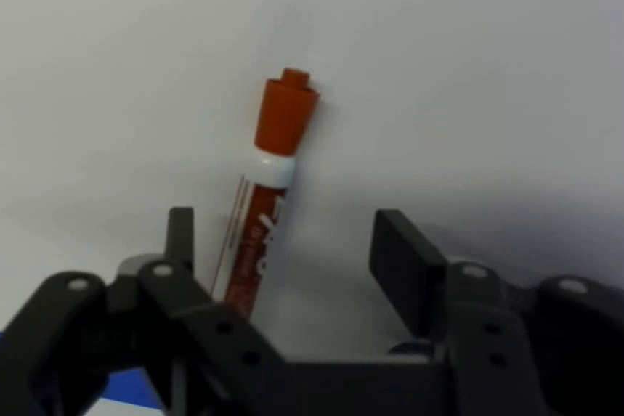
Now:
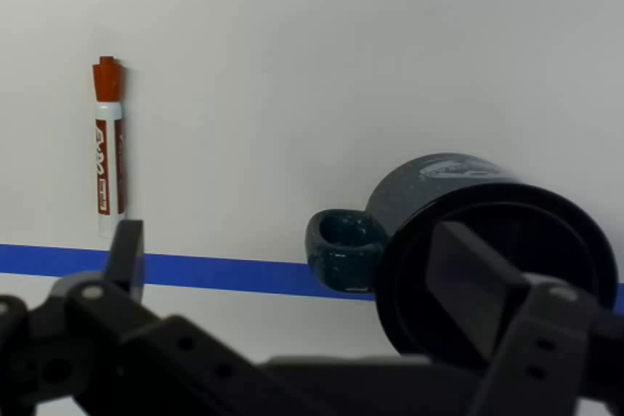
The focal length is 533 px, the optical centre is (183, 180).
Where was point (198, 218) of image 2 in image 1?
hidden
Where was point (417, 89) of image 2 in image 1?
[575, 183]
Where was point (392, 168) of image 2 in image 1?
hidden
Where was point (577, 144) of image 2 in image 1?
out of view
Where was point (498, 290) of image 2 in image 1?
on the gripper
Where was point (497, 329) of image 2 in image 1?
on the gripper
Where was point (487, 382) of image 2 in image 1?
on the gripper
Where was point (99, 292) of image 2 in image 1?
on the gripper
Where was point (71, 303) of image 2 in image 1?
on the gripper
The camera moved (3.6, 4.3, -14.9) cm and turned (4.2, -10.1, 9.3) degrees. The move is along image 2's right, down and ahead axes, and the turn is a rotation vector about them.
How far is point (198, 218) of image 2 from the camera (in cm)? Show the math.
In image 1: hidden, so can't triangulate
Depth ≈ 36.5 cm
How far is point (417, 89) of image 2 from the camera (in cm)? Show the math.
In image 1: (575, 183)
Lens distortion: small
Corrected for the turn = (575, 183) rotated by (-4.2, 10.1, -9.3) degrees = (740, 143)
Shift in x = 740 - 417 = 323 px
Pixels from centre = 740 - 183 = 557 px
Depth = (focal length · move right - pixels from centre · move ahead) / shift = (533 · 3.6 - 557 · (-14.9)) / 323 = (1918.8 - (-8299.3)) / 323 = 10218.1 / 323 = 31.6 cm
